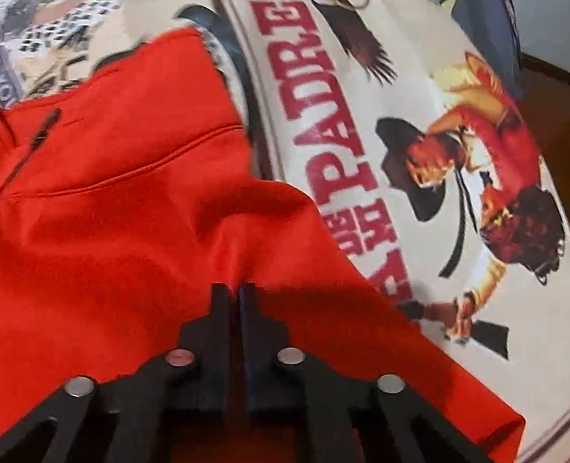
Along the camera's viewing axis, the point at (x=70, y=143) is 113 mm out.
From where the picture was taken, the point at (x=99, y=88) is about 128 mm away.
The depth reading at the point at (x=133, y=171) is 114 mm.
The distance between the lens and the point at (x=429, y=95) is 172 mm.
